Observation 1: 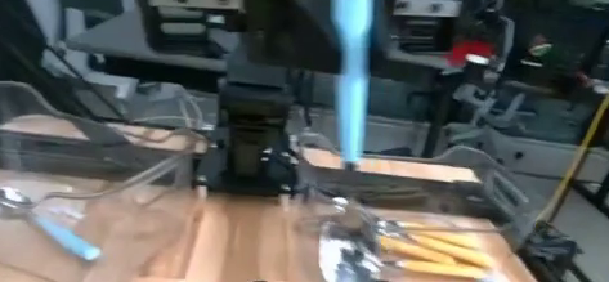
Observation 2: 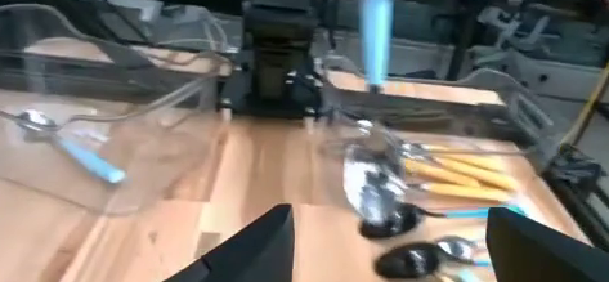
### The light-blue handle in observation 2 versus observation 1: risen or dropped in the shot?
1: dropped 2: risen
2

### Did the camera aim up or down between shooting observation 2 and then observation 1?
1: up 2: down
1

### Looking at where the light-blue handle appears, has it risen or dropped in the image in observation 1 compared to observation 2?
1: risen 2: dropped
2

